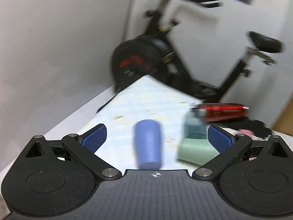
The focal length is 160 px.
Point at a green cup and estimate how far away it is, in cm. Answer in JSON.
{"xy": [195, 151], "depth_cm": 33.4}
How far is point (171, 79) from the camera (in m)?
1.069
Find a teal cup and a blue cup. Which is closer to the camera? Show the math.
Teal cup: at (193, 124), depth: about 41.3 cm
Blue cup: at (149, 144), depth: about 32.6 cm
Depths: 32.6 < 41.3
Closer: blue cup
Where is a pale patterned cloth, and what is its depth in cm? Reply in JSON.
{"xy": [138, 106], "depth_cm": 50.8}
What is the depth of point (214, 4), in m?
0.900
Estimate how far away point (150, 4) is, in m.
1.143
